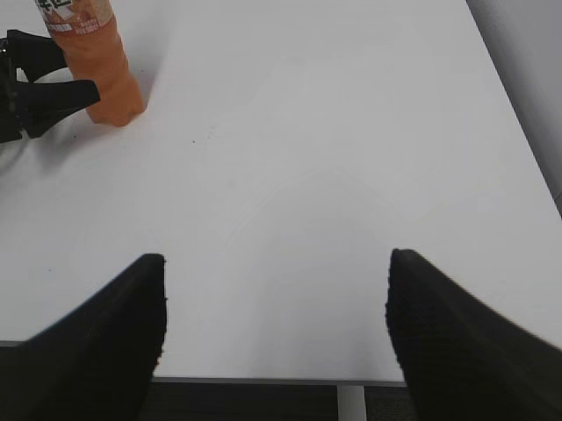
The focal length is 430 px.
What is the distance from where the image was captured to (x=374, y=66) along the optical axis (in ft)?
1.76

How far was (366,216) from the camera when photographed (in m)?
0.41

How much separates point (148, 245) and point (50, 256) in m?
0.09

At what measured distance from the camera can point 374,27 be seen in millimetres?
582

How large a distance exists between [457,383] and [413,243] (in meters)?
0.32

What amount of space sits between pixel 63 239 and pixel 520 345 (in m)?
0.40

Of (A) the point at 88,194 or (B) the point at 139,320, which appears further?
(A) the point at 88,194

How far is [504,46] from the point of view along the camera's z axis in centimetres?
55.6

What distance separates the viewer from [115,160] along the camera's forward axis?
0.45 meters

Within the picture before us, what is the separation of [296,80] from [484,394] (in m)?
0.48

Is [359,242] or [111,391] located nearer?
[111,391]

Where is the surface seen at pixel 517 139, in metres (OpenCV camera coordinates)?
(0.250, -0.058, 0.463)

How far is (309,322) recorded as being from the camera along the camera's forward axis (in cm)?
35.0

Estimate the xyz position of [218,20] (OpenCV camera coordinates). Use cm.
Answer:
(-8.9, -23.8, 59.4)

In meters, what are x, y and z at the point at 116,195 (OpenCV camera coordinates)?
(-0.163, 0.001, 0.423)

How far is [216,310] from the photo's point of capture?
35.6 cm

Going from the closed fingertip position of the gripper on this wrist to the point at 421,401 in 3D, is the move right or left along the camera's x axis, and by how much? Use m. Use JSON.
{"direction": "right", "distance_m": 0.033}

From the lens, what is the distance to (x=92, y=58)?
1.324ft

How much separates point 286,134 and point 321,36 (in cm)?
18.3

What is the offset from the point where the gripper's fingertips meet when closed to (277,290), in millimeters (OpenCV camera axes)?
(-3, 57, 244)

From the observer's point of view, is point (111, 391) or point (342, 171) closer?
point (111, 391)

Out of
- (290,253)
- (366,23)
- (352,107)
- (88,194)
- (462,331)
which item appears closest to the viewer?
(462,331)

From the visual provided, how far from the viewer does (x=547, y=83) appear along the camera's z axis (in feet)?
1.56

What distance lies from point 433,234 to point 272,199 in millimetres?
153

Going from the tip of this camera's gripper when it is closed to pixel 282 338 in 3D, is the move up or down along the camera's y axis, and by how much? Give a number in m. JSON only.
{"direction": "down", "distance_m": 0.089}

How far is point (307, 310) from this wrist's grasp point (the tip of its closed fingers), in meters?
0.25

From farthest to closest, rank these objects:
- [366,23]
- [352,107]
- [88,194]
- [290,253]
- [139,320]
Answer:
1. [366,23]
2. [352,107]
3. [88,194]
4. [290,253]
5. [139,320]
